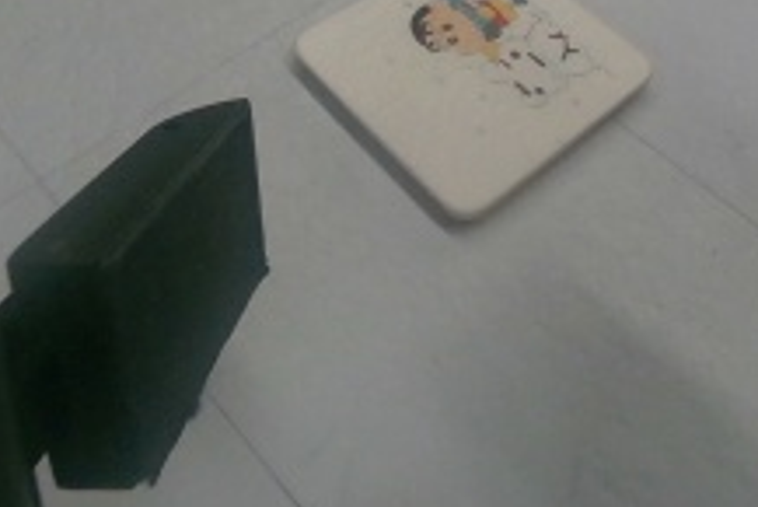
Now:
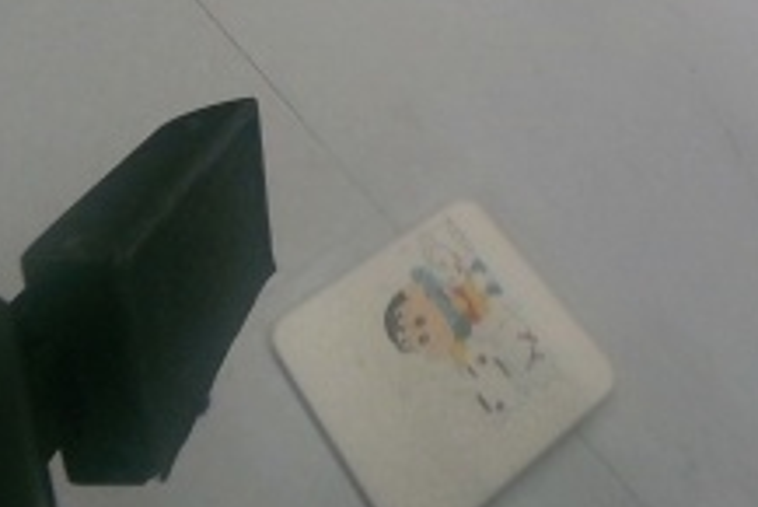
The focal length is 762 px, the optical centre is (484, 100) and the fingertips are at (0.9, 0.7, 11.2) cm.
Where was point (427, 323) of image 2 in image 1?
[455, 28]
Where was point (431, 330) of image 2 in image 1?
[460, 33]
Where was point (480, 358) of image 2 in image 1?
[513, 53]
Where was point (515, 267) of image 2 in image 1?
out of view
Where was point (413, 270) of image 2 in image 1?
out of view
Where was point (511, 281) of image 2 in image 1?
out of view
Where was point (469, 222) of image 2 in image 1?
out of view
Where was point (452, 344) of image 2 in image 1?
[483, 43]
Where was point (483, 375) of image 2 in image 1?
[518, 67]
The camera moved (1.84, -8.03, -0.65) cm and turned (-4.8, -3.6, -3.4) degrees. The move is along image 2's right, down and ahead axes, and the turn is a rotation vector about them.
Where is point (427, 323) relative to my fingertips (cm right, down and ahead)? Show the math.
Same point in image 1: (455, 28)
Lens distortion: small
Without the rotation = (455, 28) rotated by (4.8, 3.6, 3.4) degrees = (509, -37)
Shift in y = -37 - 323 = -360 px
Pixels from centre = -37 - 100 = -137 px
Depth = (focal length * move down - pixels from centre * move ahead) / shift = (762 * (-8.03) - (-137) * (-0.65)) / (-360) = (-6118.86 - 89.05) / (-360) = -6207.91 / (-360) = 17.2 cm
Right of the camera = (x - centre x) * depth / focal length = (427 - 484) * 17.2 / 762 = -1.3 cm
Down from the camera = (y - centre y) * depth / focal length = (323 - 100) * 17.2 / 762 = 5.0 cm
From the fingertips = (right, down, depth) - fingertips = (-1.3, 5.0, 17.2) - (0.9, 0.7, 11.2) = (-2.2, 4.3, 6.0) cm
Would the fingertips close on that exact spot? no
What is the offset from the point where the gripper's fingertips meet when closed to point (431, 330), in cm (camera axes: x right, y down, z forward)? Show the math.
Same point in image 1: (460, 33)
Lens distortion: small
Without the rotation = (460, 33) rotated by (4.8, 3.6, 3.4) degrees = (514, -32)
Shift in y = -32 - 330 = -362 px
Pixels from centre = -32 - 100 = -132 px
Depth = (focal length * move down - pixels from centre * move ahead) / shift = (762 * (-8.03) - (-132) * (-0.65)) / (-362) = (-6118.86 - 85.8) / (-362) = -6204.66 / (-362) = 17.1 cm
Right of the camera = (x - centre x) * depth / focal length = (431 - 484) * 17.1 / 762 = -1.2 cm
Down from the camera = (y - centre y) * depth / focal length = (330 - 100) * 17.1 / 762 = 5.2 cm
From the fingertips = (right, down, depth) - fingertips = (-1.2, 5.2, 17.1) - (0.9, 0.7, 11.2) = (-2.1, 4.5, 5.9) cm
Would the fingertips close on that exact spot? no
